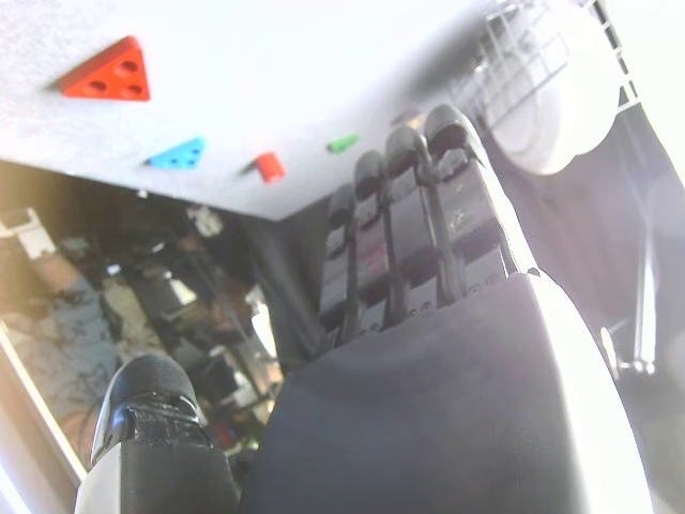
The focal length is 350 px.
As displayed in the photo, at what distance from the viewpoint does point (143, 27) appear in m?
0.19

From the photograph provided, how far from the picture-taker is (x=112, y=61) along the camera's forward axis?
0.19 metres

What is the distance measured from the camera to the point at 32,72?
0.18 metres

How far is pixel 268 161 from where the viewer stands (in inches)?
18.06

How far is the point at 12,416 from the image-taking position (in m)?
0.38

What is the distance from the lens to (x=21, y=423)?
1.266ft

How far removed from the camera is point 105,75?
198 mm

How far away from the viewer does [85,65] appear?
19.2 cm
